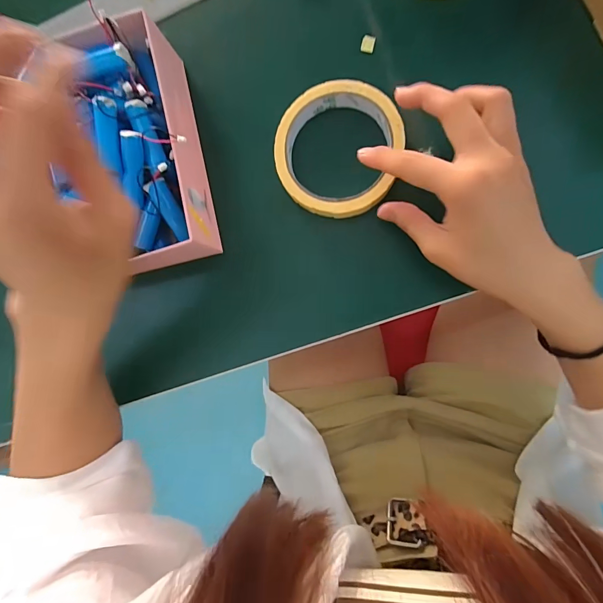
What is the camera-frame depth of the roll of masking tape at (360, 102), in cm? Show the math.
Opposite edges: (339, 79), (339, 219)
Actual span across the view ≈ 10.3 cm
Span in pixels = 219 - 79 = 140 px
Focal length ≈ 370 px
Depth = focal length * actual span / span in pixels = 370 * 10.3 / 140 = 27.2 cm
